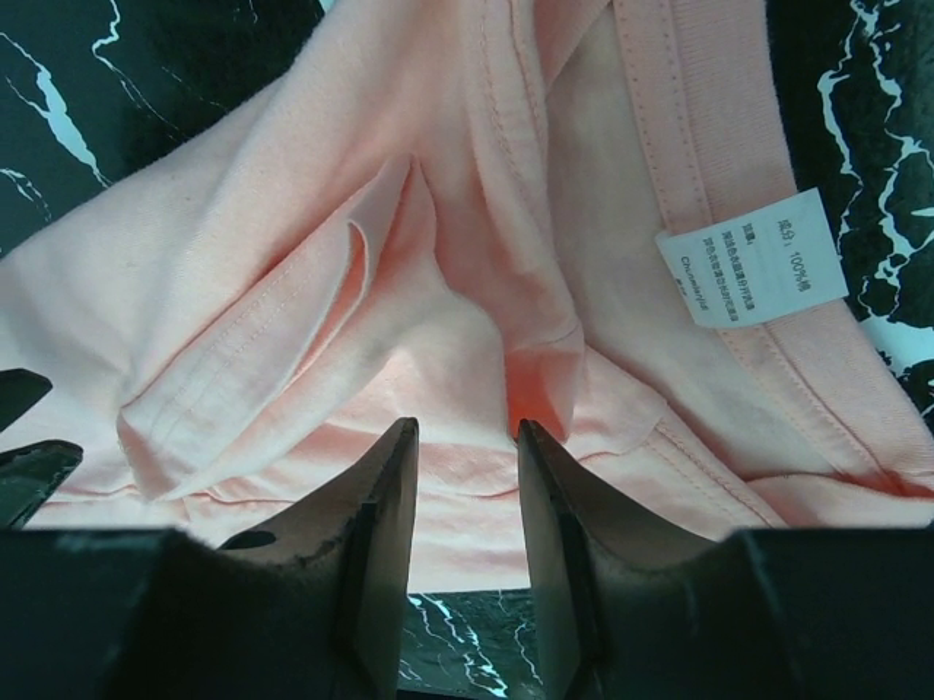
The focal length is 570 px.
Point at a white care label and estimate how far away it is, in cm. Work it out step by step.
Pixel: (752, 255)
Opposite edges: (738, 216), (770, 320)
Apparent size = √((770 − 738)² + (320 − 216)²) = 109 px
Real size ≈ 2.5 cm
Distance = focal length × real size / apparent size = 570 × 2.5 / 109 = 13.1 cm
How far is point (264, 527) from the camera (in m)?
0.080
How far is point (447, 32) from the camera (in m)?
0.118
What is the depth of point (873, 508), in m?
0.160
